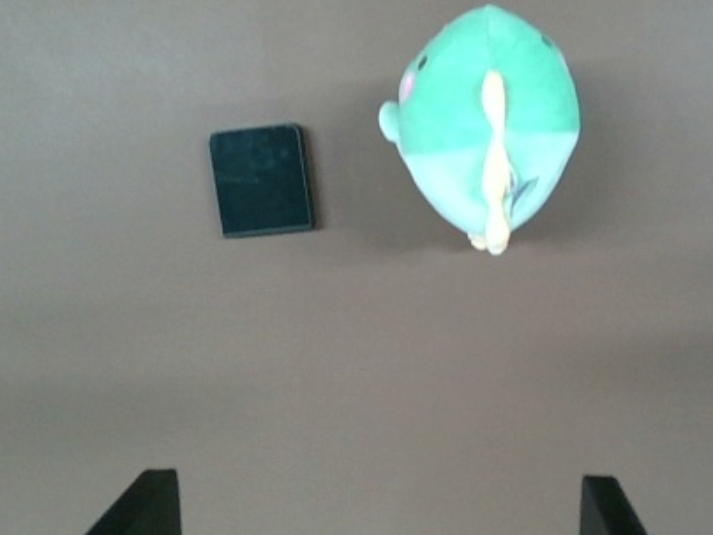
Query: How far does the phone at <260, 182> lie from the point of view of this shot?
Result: 54.9 centimetres.
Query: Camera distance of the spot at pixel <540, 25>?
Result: 50.0 centimetres.
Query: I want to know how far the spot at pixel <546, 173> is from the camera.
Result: 35.7 centimetres.
